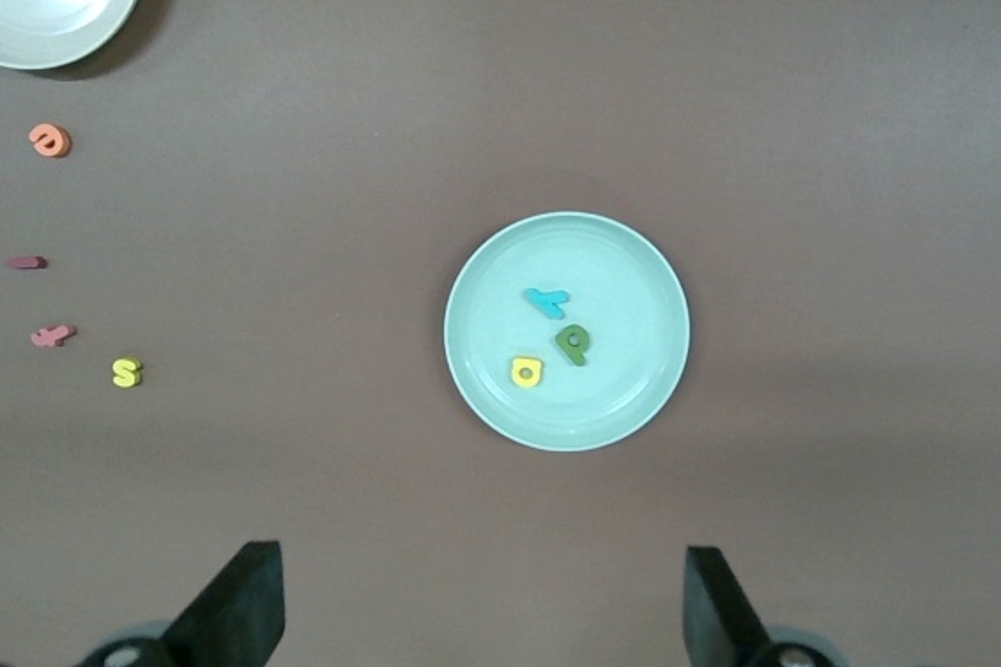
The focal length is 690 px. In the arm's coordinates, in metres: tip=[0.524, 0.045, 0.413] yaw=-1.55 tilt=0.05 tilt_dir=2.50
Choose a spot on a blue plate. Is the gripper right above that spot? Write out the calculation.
Blue plate: pixel (568, 335)
Spot straight below the gripper: (531, 309)
Offset right in the image ≈ 0.031 m
Offset up in the image ≈ -0.022 m
Image right, in the arm's axes = (cos(yaw), sin(yaw)) = (cos(-1.55), sin(-1.55)) = (0.021, -1.000)
Image up, in the arm's axes = (-sin(yaw), cos(yaw)) = (1.000, 0.021)
Move = offset right × image right + offset up × image up = 0.031 × (0.021, -1.000) + (-0.022) × (1.000, 0.021) = (-0.021, -0.031) m
Goal = tip + move = (0.524, 0.045) + (-0.021, -0.031) = (0.503, 0.014) m
Distance to move = √((-0.021)² + (-0.031)²) = 0.037 m
Lined up (within 0.02 m)? 0.037 ≥ 0.02, so no
